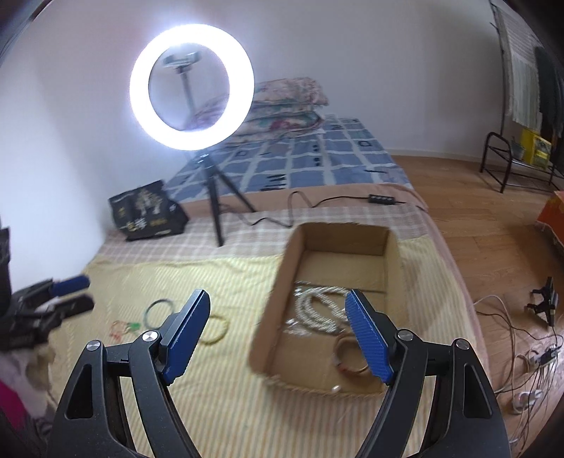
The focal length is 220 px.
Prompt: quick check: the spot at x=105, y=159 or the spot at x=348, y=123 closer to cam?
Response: spot at x=105, y=159

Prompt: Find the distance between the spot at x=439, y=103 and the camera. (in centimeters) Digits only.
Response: 108.1

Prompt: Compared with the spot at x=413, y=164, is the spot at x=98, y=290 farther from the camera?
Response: nope

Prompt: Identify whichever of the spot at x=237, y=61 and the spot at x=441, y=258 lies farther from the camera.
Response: spot at x=441, y=258

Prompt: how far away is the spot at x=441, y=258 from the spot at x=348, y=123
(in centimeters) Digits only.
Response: 117.8

